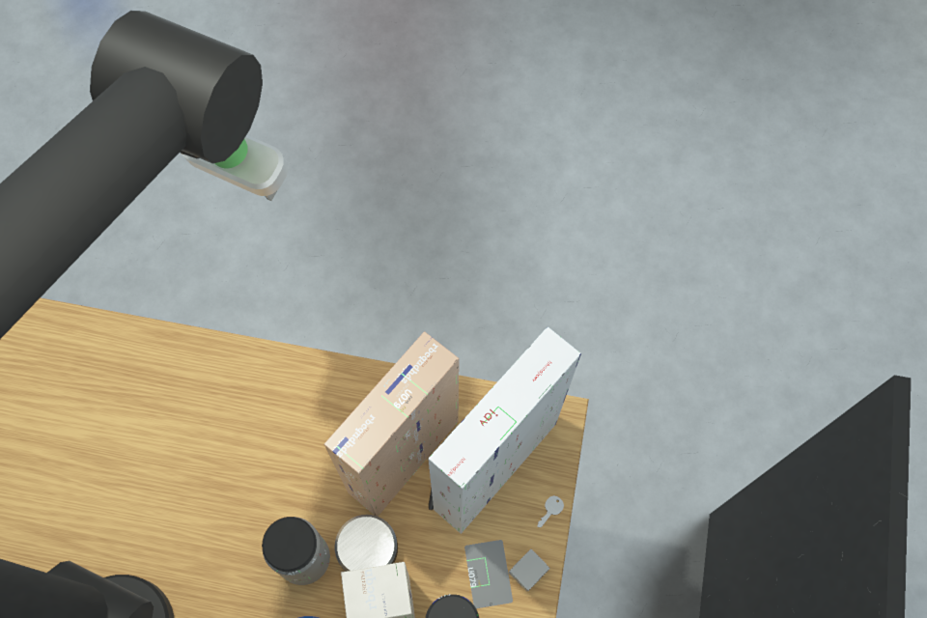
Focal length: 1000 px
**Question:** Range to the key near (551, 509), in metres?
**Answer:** 1.41

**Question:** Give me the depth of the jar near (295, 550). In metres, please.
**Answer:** 1.26

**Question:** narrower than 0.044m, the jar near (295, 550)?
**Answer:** Nope.

